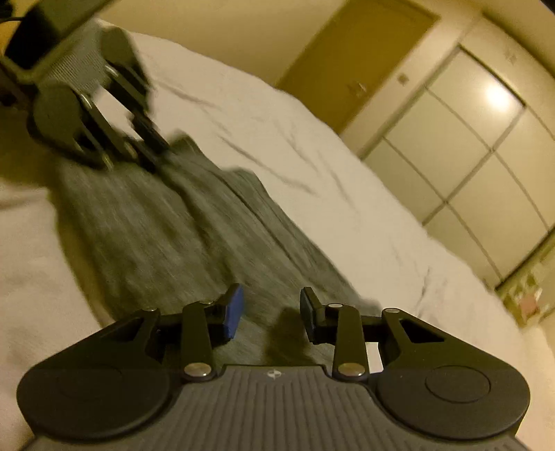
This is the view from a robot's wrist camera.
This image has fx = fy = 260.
Out of the spot at pixel (222, 36) and the spot at pixel (78, 139), the one further from the camera is the spot at pixel (222, 36).
From the camera, the spot at pixel (474, 237) is more distant than the spot at pixel (409, 349) by 1.58 m.
Along the camera's viewing axis, the spot at pixel (349, 442) is 0.03 m out.
Between the spot at pixel (292, 70) and the spot at pixel (416, 75), the one more in the foreground is the spot at pixel (416, 75).
